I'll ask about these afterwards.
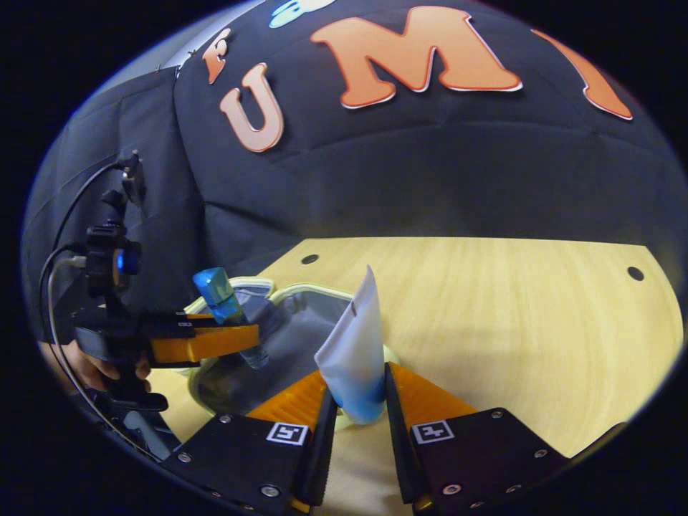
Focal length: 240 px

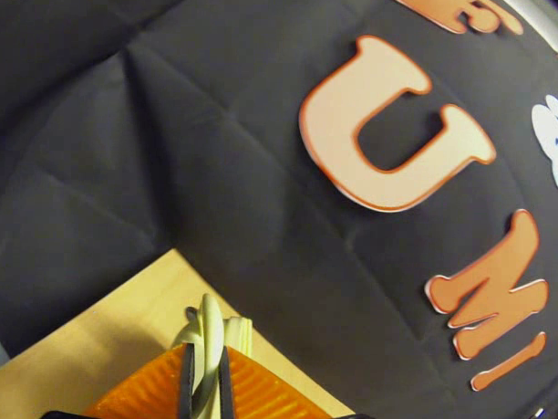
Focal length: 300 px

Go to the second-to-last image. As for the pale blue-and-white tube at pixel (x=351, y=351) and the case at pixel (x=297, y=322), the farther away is the case.
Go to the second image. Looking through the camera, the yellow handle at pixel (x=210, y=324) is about 140 mm away.
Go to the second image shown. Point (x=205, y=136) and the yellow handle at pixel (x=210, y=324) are 538 mm apart.
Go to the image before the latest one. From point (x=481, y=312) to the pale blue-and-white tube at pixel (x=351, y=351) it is 283 mm.
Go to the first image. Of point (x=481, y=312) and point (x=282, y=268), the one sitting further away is point (x=282, y=268).
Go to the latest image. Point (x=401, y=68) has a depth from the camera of 485 mm.
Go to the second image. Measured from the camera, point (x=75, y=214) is 623 mm away.
